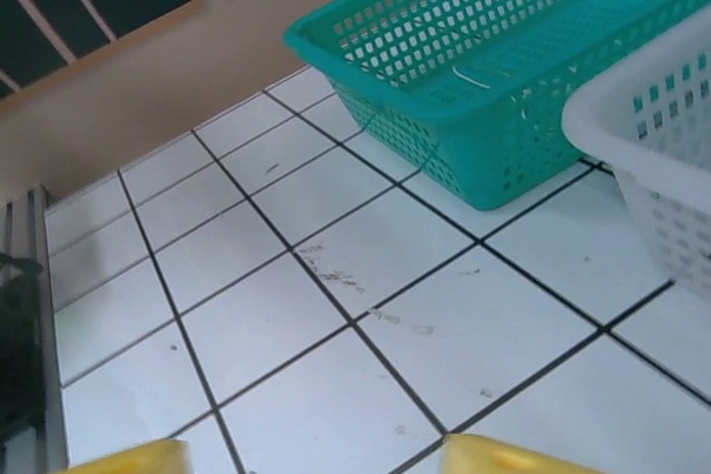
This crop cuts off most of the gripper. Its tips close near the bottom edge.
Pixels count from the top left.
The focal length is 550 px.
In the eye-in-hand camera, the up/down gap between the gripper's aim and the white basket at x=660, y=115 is 20 mm up.
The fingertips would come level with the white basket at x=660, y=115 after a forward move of 205 mm.
